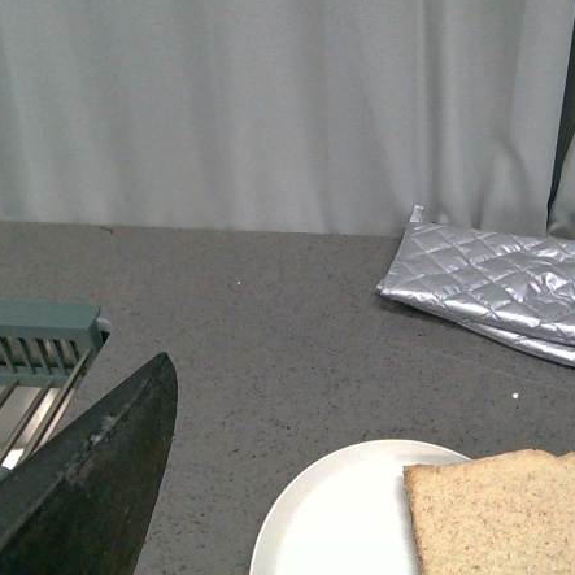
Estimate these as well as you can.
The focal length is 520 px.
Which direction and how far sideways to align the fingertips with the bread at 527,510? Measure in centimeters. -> 12 right
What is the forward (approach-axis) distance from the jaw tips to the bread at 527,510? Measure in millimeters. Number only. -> 136
